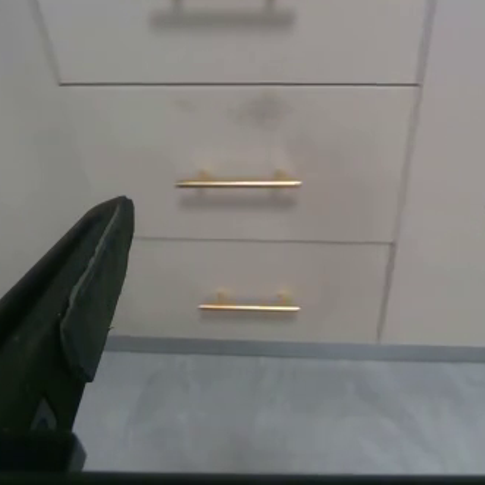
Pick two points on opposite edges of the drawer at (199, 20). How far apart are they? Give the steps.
Physical size ≈ 39.6 cm
Edge pixels: (44, 20), (424, 20)
Apparent size = 424 − 44 = 380 px
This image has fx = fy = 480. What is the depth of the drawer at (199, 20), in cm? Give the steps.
Distance from the camera = focal length × physical size ÷ apparent size = 480 × 39.6 ÷ 380 = 50.0 cm
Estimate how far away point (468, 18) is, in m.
0.481
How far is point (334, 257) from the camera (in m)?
0.683
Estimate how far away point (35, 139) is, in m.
0.599
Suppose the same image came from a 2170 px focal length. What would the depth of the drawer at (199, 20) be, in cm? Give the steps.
Distance from the camera = focal length × physical size ÷ apparent size = 2170 × 39.6 ÷ 380 = 226.1 cm
